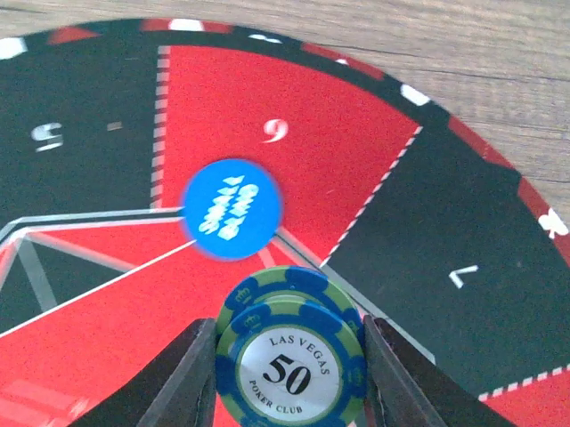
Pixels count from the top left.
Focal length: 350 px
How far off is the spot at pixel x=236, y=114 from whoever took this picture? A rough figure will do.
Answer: 0.18 m
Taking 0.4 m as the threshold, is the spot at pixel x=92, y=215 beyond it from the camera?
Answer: no
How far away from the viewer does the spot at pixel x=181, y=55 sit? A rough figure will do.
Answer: 0.18 m
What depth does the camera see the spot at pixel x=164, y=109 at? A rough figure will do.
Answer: 0.18 m
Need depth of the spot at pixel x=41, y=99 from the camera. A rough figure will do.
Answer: 0.18 m
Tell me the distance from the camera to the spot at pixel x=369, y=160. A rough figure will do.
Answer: 0.18 m
